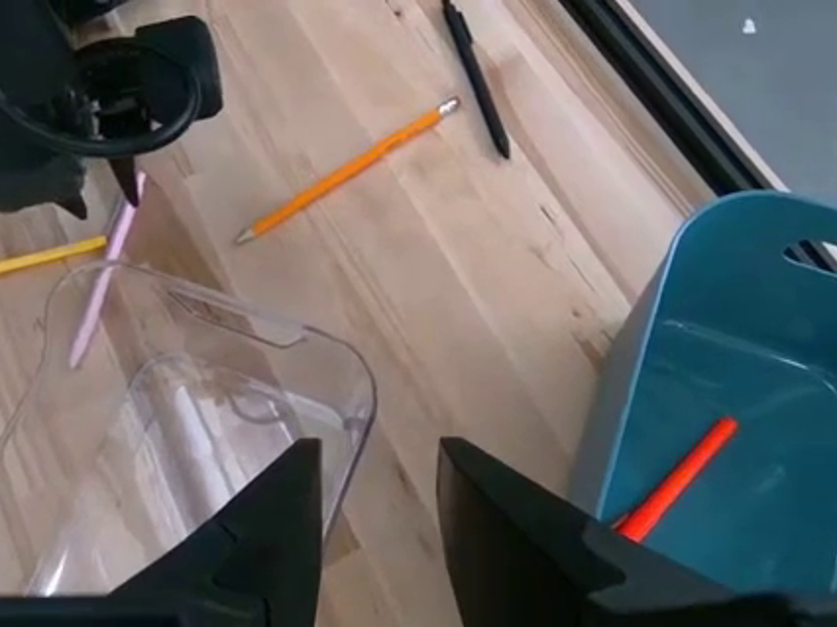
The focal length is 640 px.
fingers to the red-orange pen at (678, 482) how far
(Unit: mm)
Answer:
My estimate: 333 millimetres.
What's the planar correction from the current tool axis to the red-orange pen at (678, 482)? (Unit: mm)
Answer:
Move 196 millimetres right and 145 millimetres down.
